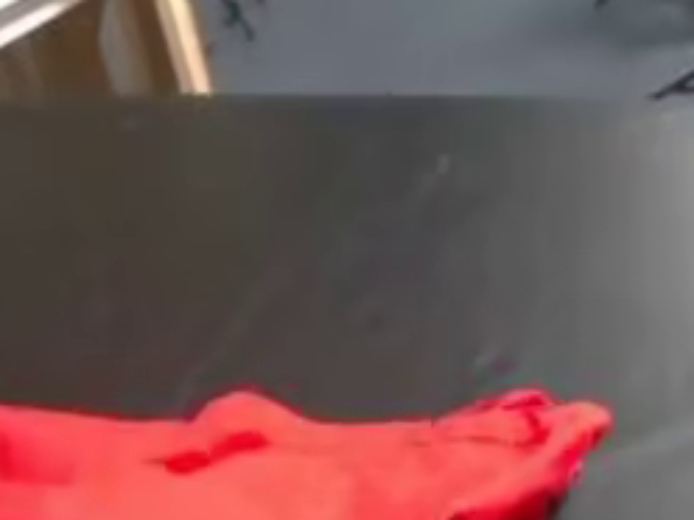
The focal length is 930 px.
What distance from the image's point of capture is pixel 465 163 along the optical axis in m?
0.494

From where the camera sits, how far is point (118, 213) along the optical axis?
0.503m

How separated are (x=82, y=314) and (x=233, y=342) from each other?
81 millimetres

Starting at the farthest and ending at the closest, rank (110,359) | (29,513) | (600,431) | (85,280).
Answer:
(85,280), (110,359), (600,431), (29,513)

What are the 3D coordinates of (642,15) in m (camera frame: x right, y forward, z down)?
(0.976, 3.074, -0.801)

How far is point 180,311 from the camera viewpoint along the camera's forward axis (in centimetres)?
41.3

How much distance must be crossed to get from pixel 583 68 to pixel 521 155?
2382mm

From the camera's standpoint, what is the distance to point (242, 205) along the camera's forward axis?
0.492 metres

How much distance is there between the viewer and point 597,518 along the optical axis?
0.906 feet

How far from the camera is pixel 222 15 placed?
3.721 meters

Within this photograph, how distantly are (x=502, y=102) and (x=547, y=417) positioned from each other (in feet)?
0.993

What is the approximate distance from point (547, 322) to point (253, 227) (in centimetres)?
16.9

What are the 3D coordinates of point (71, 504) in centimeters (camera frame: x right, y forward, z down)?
(-7.5, 25.0, 6.7)

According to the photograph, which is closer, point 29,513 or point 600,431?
point 29,513

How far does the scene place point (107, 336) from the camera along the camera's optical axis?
0.406 meters

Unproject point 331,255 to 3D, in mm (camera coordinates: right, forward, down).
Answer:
(-7, 434, -1)

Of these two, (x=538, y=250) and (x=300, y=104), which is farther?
(x=300, y=104)

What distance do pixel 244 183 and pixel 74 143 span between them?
14.5cm

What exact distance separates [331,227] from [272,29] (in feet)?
10.392

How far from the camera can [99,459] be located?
29.7cm

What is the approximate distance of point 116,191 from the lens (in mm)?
528

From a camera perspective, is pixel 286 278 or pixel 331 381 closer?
pixel 331 381

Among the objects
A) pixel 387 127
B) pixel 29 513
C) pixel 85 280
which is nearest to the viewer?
pixel 29 513
